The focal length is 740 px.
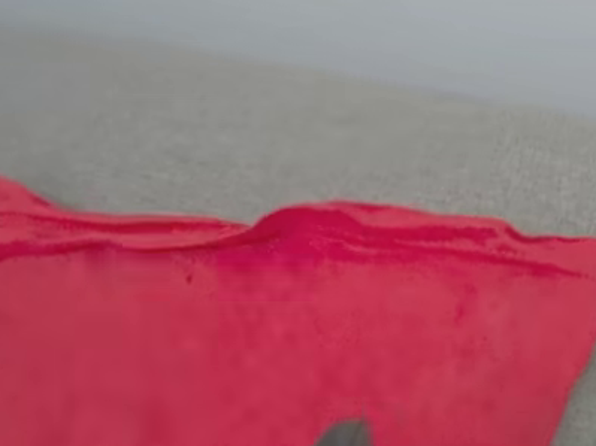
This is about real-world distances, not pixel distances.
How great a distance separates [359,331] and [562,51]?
0.250 metres

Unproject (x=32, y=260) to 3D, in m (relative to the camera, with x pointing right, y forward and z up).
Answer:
(-0.096, 0.313, -0.016)

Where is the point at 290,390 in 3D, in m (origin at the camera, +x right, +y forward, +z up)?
(-0.003, 0.247, -0.055)

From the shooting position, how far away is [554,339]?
9.06 inches

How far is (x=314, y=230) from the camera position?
280mm

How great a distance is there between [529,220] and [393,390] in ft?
0.278

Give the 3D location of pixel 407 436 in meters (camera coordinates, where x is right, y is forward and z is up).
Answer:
(0.032, 0.224, -0.066)

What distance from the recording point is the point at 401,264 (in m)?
0.265

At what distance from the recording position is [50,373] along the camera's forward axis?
0.277m

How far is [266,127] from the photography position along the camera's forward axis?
33.6 centimetres

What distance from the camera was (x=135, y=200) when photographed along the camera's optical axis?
323mm

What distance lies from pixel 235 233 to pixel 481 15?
0.735ft

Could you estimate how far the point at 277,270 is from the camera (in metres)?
0.280

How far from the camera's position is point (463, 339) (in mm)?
241

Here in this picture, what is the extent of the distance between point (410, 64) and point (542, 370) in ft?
0.973

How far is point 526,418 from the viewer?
0.216 m
